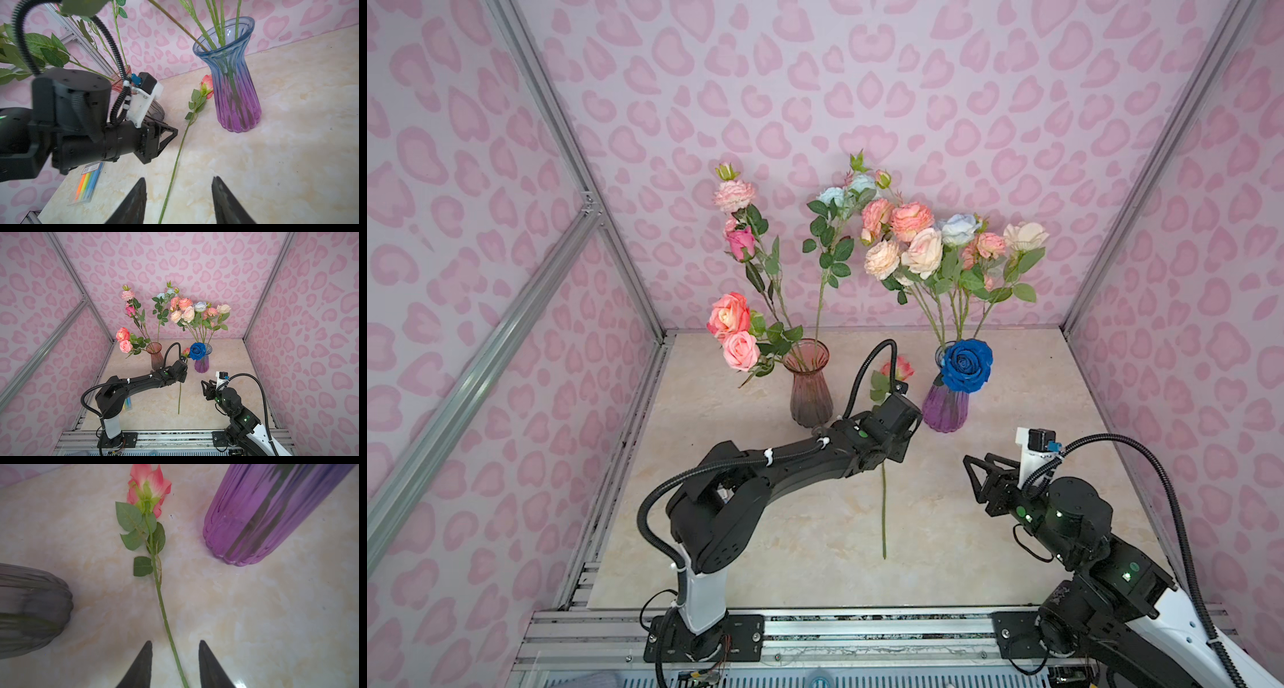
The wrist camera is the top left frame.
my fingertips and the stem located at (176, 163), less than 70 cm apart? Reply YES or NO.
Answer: YES
